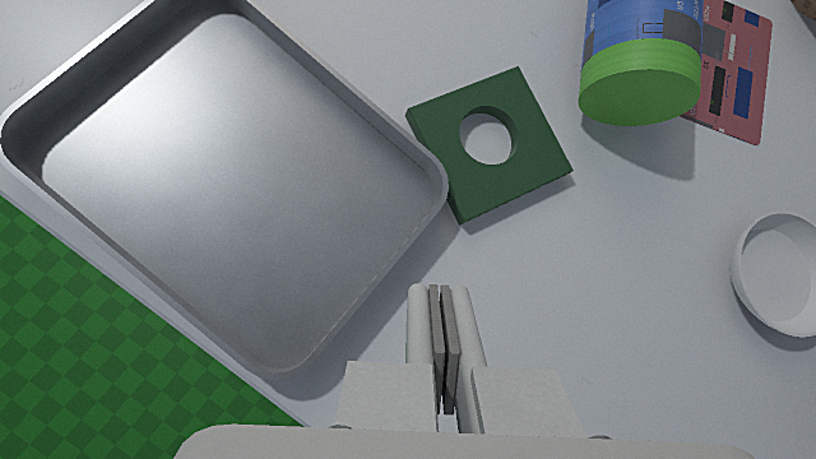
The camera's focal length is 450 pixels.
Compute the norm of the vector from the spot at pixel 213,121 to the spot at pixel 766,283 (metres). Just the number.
0.288
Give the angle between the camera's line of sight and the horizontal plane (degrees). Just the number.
75
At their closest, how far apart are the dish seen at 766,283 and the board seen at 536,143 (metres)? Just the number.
0.093
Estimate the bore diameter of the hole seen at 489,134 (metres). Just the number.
0.030
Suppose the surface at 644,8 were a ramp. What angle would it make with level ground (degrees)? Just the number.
33
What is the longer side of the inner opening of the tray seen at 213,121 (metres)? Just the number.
0.146
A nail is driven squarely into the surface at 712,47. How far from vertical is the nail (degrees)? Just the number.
0
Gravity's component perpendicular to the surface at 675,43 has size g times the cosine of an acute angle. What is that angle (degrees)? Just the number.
3
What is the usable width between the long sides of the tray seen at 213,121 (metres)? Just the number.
0.111
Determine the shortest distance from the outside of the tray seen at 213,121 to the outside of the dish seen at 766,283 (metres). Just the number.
0.153
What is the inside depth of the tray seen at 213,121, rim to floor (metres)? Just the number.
0.015
